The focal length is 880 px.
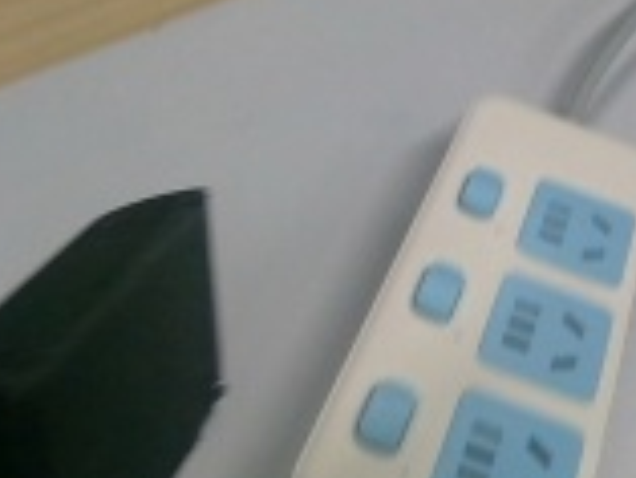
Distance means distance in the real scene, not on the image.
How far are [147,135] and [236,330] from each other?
0.276ft

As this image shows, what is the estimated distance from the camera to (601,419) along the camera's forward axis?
0.754 ft

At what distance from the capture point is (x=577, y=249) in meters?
0.264

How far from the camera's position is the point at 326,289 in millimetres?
284

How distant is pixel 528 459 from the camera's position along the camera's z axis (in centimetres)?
22.1

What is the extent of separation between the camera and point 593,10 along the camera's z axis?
391 millimetres

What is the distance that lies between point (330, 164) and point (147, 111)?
6.7 centimetres

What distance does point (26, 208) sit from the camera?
11.52 inches

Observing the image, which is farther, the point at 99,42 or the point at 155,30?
the point at 99,42

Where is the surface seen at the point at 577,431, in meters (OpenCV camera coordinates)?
(0.068, 0.051, 0.227)

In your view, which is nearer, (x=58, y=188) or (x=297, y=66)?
(x=58, y=188)

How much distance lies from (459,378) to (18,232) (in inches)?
5.65

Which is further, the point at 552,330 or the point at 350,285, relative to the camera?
the point at 350,285

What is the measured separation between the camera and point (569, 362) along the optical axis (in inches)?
9.41

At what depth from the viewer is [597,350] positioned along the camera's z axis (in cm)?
24.2

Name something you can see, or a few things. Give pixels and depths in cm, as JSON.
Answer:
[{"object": "power strip", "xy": [484, 366], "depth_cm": 23.6}]

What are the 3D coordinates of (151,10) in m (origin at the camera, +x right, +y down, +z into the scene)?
(-0.070, -0.099, 0.392)
